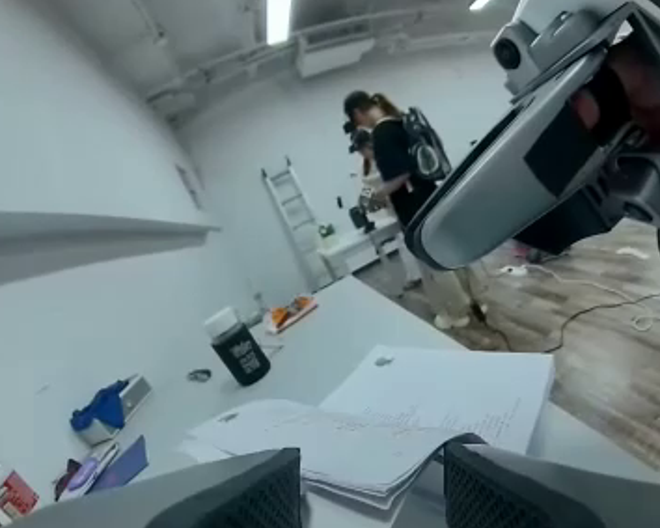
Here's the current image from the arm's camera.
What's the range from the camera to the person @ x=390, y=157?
It's 1.42 m away.
